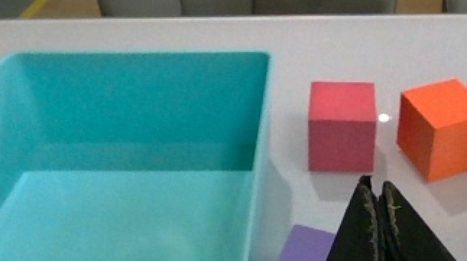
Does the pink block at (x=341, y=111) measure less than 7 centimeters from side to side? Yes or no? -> yes
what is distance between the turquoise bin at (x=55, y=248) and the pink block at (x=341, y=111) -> About 25.2 centimeters.
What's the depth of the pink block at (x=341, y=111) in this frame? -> Its depth is about 49.4 centimeters.
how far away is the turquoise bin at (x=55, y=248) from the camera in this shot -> 44.6 centimeters.
